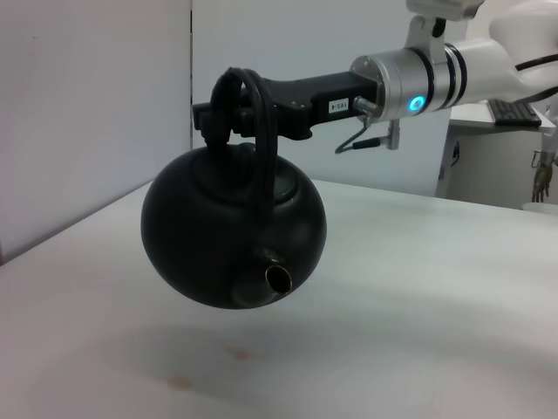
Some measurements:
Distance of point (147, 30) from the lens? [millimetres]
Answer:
709mm
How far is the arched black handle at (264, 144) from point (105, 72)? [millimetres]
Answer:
394mm
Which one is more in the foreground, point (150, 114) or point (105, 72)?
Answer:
Point (105, 72)
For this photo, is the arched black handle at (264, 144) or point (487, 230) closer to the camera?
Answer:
The arched black handle at (264, 144)
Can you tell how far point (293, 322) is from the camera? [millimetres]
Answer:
462mm
